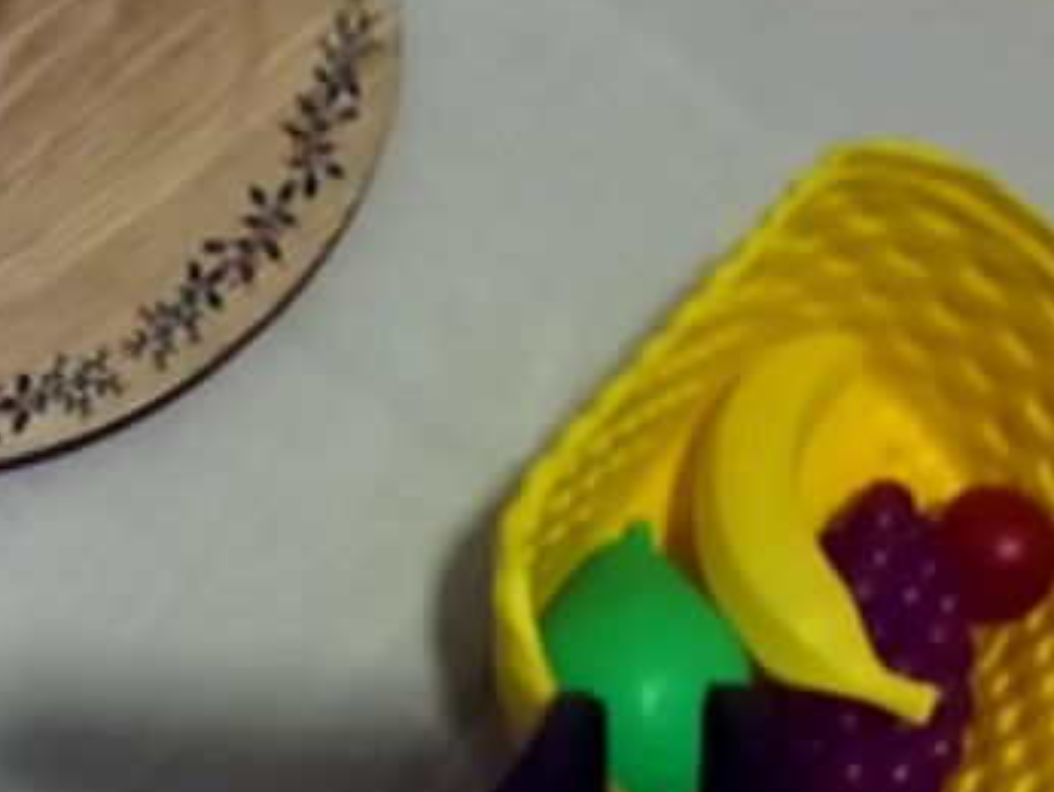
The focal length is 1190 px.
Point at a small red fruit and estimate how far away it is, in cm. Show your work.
Pixel: (1003, 546)
Edge pixels: (983, 484), (1025, 611)
Apparent size = √((1025 − 983)² + (611 − 484)²) = 134 px
Real size ≈ 4.4 cm
Distance = focal length × real size / apparent size = 1190 × 4.4 / 134 = 39.1 cm
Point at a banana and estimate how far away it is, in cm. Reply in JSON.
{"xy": [778, 589], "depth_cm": 31.7}
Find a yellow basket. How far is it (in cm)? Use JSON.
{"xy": [1018, 394], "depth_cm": 38.7}
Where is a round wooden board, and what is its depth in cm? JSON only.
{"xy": [22, 95], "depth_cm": 32.6}
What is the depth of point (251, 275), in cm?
32.9
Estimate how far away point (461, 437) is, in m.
0.354
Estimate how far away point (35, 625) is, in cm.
28.9
